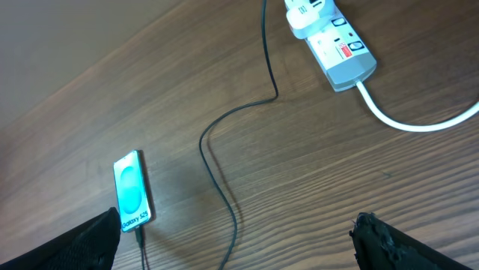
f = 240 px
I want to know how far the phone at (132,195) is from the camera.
0.455 metres

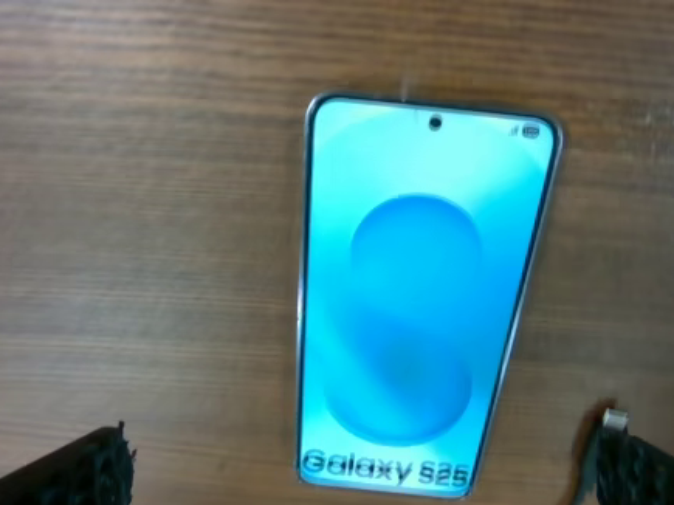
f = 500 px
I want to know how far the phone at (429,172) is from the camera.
0.141 metres

